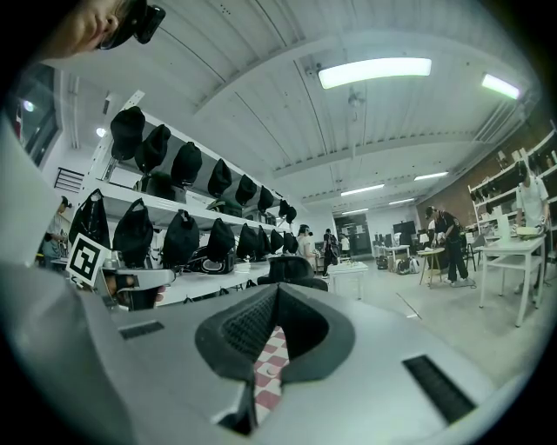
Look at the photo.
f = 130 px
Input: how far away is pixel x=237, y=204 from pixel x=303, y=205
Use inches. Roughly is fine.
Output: Looks like 137 inches.
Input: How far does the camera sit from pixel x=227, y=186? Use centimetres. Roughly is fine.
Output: Looks like 80 centimetres.
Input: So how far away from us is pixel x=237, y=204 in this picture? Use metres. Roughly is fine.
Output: Somewhere near 1.24 metres.
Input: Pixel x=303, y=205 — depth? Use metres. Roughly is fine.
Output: About 4.45 metres.
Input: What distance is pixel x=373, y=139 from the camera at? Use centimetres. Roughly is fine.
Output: I'd say 184 centimetres.
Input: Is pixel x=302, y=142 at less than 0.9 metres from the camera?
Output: No.
